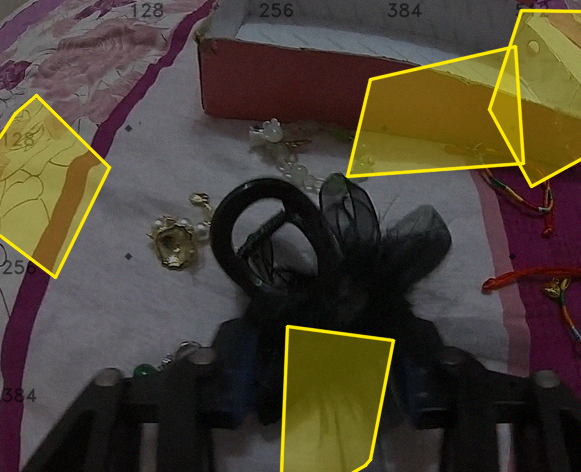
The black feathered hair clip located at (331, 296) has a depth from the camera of 0.10 m.
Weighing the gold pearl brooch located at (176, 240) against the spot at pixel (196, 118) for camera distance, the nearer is the gold pearl brooch located at (176, 240).
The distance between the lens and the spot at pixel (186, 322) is 0.11 m.
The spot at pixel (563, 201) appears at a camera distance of 0.15 m.
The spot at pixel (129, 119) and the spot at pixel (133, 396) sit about 0.15 m from each other.
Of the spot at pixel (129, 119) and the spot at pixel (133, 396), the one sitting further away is the spot at pixel (129, 119).
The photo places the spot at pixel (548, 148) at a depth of 0.16 m.
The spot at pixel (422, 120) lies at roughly 0.15 m from the camera.
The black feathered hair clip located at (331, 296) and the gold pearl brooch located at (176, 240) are 0.07 m apart.
